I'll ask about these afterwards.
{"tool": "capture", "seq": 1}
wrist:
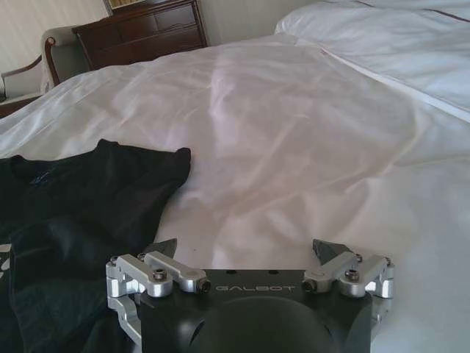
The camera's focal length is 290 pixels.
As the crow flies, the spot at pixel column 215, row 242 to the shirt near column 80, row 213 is 18 cm.
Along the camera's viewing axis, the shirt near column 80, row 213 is 33 cm out.
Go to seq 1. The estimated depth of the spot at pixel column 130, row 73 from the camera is 108 cm.
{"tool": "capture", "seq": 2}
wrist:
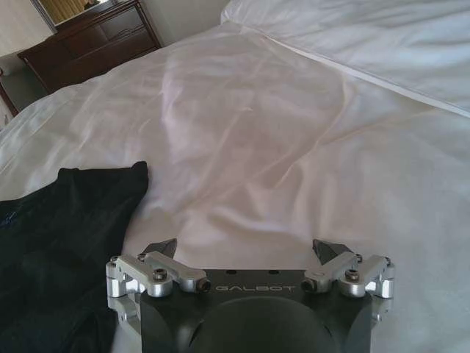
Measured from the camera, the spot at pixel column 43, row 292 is 28 cm away.
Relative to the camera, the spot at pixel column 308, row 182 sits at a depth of 25 cm.
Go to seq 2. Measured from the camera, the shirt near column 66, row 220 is 38 cm away.
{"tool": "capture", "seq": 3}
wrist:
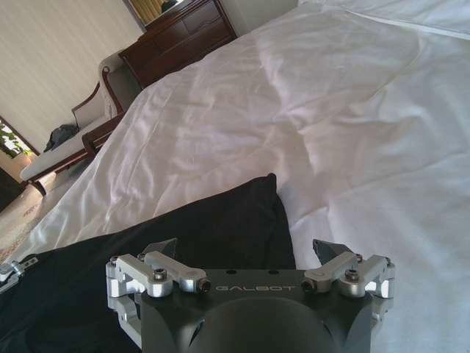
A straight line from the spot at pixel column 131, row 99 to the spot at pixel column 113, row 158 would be 254 cm long.
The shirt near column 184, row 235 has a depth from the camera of 40 cm.
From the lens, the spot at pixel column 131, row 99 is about 319 cm away.
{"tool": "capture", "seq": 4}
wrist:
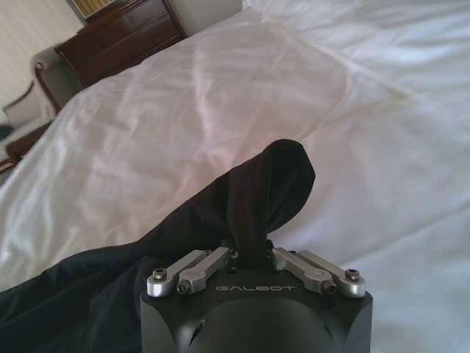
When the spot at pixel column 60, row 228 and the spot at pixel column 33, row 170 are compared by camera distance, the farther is the spot at pixel column 33, row 170.
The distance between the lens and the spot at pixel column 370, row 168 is 30 cm.
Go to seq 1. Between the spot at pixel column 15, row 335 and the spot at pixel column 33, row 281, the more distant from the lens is the spot at pixel column 33, row 281.
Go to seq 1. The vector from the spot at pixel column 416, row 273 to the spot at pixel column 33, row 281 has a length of 29 cm.
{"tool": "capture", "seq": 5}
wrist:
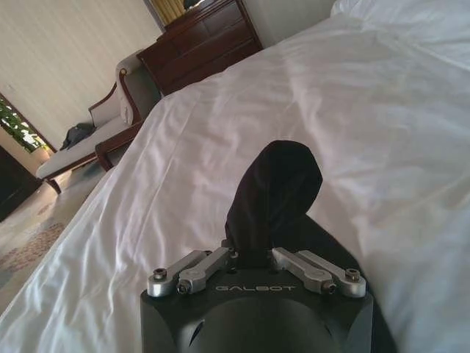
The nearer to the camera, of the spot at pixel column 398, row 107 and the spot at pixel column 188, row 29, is the spot at pixel column 398, row 107.
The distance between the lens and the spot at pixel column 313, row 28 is 129 cm.
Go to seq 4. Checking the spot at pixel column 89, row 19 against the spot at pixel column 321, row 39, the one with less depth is the spot at pixel column 321, row 39.
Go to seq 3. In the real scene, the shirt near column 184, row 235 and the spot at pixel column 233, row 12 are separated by 338 cm, point to point.
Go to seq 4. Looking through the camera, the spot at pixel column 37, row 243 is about 51 cm away.
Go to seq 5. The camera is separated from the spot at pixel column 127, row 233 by 63 cm.
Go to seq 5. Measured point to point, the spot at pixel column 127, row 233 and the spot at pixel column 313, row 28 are 120 cm apart.
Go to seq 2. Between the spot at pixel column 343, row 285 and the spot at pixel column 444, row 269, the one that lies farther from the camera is the spot at pixel column 444, row 269.
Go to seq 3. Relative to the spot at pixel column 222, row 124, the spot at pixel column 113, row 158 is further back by 23 cm.
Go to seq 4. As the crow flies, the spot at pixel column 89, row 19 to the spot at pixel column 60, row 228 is 319 cm.
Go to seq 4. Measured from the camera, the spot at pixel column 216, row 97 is 63 cm away.
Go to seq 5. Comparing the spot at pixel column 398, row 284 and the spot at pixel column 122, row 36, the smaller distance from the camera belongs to the spot at pixel column 398, row 284.
